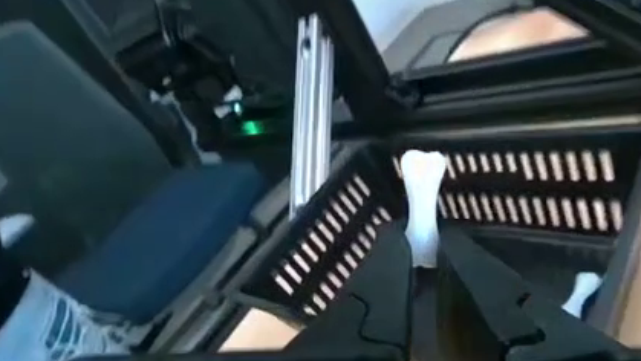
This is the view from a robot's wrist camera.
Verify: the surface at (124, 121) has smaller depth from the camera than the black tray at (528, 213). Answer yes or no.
no

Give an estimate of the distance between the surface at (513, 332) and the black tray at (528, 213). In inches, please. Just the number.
7.0

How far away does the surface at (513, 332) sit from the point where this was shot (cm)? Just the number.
6.0

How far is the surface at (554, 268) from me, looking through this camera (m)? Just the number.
0.201

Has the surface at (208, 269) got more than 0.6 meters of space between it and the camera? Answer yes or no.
yes

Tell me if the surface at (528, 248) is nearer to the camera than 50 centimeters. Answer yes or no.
yes

